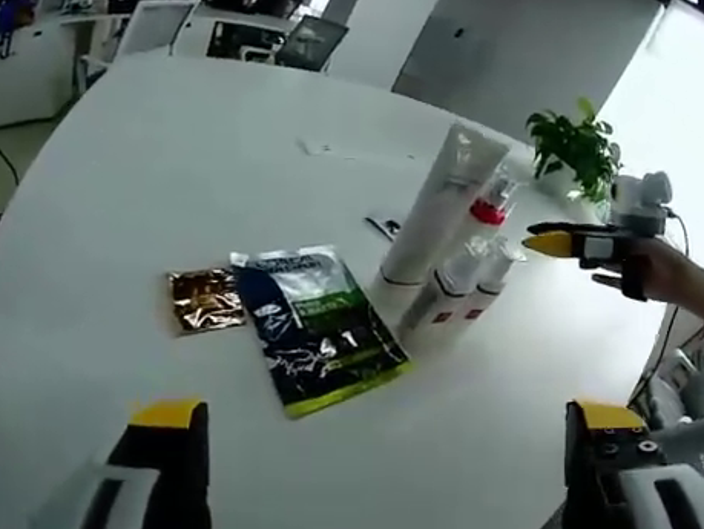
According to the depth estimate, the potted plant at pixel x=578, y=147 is 78.6 centimetres from the camera.
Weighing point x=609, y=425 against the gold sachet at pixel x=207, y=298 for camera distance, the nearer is point x=609, y=425.
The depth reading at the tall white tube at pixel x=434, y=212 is 24.8 centimetres.
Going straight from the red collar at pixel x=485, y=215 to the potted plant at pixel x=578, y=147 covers 85.5 centimetres.
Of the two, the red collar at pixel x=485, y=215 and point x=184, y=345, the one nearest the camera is point x=184, y=345.
